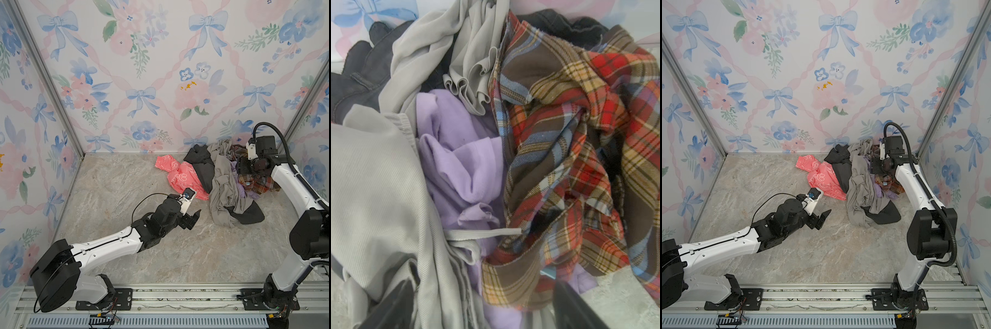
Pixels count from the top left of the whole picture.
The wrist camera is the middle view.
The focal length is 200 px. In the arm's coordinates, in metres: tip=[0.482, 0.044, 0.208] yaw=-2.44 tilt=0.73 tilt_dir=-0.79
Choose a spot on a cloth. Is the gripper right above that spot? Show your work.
Cloth: pixel (459, 163)
Going straight down, the gripper lands at: (486, 270)
Offset right in the image ~ -0.019 m
Offset up in the image ~ 0.072 m
Image right, in the arm's axes = (cos(yaw), sin(yaw)) = (cos(-2.44), sin(-2.44)) = (-0.764, -0.645)
Image up, in the arm's axes = (-sin(yaw), cos(yaw)) = (0.645, -0.764)
Move = offset right * image right + offset up * image up = -0.019 * (-0.764, -0.645) + 0.072 * (0.645, -0.764) = (0.061, -0.043) m
New position = tip + move = (0.482, 0.044) + (0.061, -0.043) = (0.543, 0.001) m
Length of the move = sqrt(0.061**2 + (-0.043)**2) = 0.075 m
Lined up (within 0.02 m)? 0.075 >= 0.02, so no
